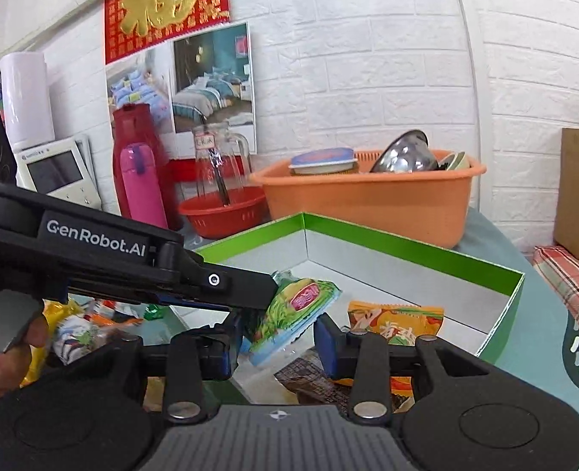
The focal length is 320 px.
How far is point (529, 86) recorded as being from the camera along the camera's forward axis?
1.476ft

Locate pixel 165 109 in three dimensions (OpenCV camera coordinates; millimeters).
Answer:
(-275, -283, 631)

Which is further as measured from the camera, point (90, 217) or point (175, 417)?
point (90, 217)

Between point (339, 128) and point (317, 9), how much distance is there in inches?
9.98

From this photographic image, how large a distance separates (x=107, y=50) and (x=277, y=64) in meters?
0.47

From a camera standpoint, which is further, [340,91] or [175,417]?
[340,91]

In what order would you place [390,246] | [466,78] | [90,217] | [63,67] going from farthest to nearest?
1. [63,67]
2. [466,78]
3. [390,246]
4. [90,217]

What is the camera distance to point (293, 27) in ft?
1.75

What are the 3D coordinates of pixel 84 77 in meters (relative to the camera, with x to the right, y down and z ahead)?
(-0.562, -0.442, 0.664)

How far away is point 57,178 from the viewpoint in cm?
64.3

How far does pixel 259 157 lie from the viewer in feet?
2.12

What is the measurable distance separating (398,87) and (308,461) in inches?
24.40

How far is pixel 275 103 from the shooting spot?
60.0cm

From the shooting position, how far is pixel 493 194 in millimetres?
553

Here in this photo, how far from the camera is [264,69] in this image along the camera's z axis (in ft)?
1.90

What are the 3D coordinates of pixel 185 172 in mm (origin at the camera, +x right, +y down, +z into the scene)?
(-231, -141, 676)

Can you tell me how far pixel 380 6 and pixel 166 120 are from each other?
0.51m

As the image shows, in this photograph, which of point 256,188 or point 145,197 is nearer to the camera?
point 145,197

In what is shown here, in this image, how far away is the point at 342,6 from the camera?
0.49 m

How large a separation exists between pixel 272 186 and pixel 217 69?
347 millimetres

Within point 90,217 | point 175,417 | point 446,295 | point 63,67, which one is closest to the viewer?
point 175,417

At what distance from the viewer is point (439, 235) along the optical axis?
37.1cm

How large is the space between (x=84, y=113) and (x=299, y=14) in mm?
627
